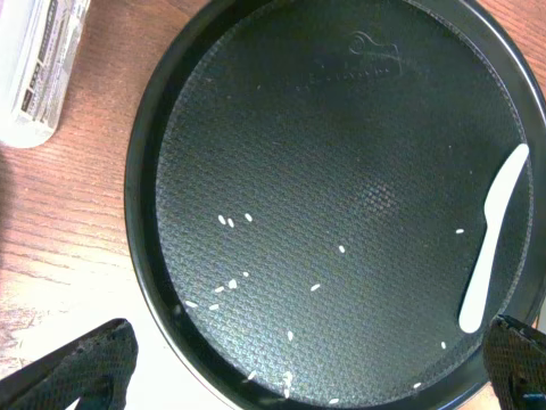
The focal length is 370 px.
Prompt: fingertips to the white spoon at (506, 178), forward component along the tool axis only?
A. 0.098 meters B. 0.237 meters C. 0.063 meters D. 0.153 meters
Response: B

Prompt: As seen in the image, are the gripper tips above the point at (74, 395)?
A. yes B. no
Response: A

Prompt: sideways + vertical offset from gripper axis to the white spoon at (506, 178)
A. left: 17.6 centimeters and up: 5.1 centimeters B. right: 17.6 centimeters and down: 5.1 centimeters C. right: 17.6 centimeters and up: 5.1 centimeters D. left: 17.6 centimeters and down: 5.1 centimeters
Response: B

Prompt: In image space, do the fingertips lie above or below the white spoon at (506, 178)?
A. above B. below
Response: B

